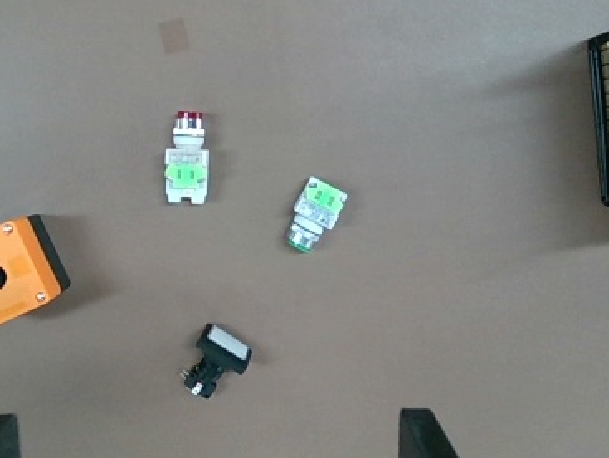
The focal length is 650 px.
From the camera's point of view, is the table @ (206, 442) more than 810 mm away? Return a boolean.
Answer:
False
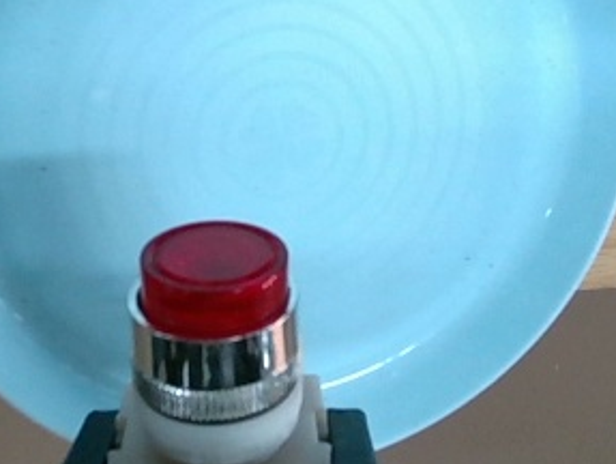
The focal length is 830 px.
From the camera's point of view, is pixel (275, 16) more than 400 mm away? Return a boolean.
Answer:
False
